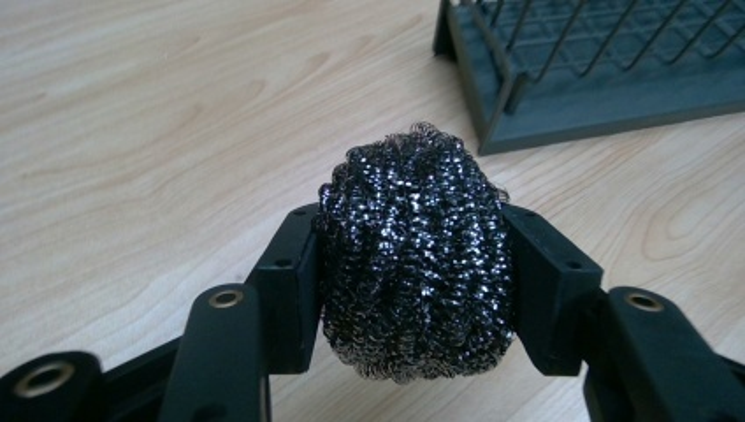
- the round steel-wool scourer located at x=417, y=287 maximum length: 6 centimeters
